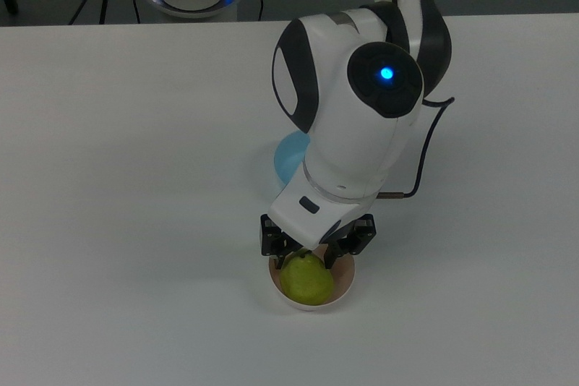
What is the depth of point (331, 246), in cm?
79.1
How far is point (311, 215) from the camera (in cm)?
65.1
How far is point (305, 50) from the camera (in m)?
0.605
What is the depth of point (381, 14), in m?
0.628
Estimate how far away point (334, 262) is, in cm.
85.3
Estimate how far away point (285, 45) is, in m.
0.619
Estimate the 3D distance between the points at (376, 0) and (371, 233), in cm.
26.0
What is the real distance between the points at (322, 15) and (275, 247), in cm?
29.0
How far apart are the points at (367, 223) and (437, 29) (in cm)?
23.9
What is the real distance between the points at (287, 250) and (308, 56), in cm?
26.2
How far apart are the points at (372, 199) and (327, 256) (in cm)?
20.3
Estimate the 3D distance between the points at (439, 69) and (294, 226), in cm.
21.2
